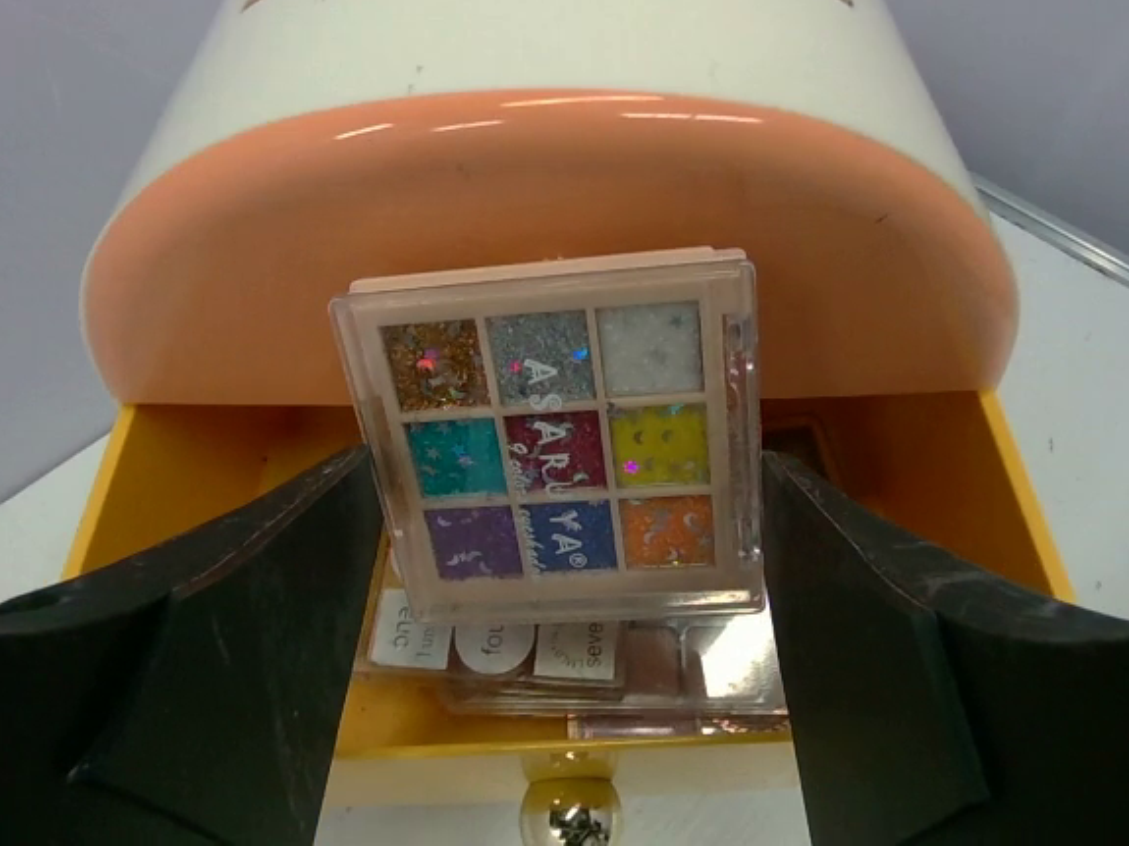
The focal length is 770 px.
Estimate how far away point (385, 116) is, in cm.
12.6
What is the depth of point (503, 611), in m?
0.148
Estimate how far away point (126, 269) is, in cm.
14.9
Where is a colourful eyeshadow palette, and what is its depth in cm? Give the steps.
Position in the image: (558, 409)
Opposite edges: (375, 460), (759, 425)
Size in the image = sqrt((759 - 375)^2 + (460 - 425)^2) = 386 px
Actual size: about 6.8 cm
Depth = focal length * actual size / size in the image = 770 * 6.8 / 386 = 13.6 cm
